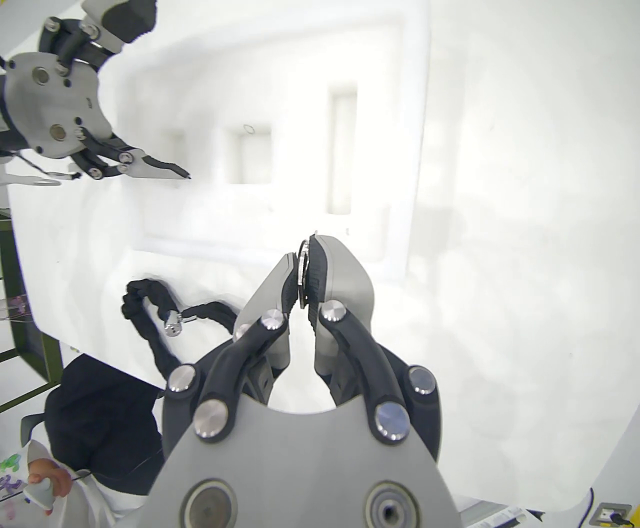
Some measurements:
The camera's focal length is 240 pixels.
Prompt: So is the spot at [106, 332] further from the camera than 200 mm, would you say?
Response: yep

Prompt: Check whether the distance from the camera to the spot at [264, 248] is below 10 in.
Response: yep

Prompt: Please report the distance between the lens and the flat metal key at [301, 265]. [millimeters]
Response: The flat metal key at [301, 265] sits about 117 mm away.

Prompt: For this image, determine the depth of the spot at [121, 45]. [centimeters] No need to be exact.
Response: The camera is 16 cm from the spot at [121, 45].

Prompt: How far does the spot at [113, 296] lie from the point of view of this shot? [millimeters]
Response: About 379 mm.

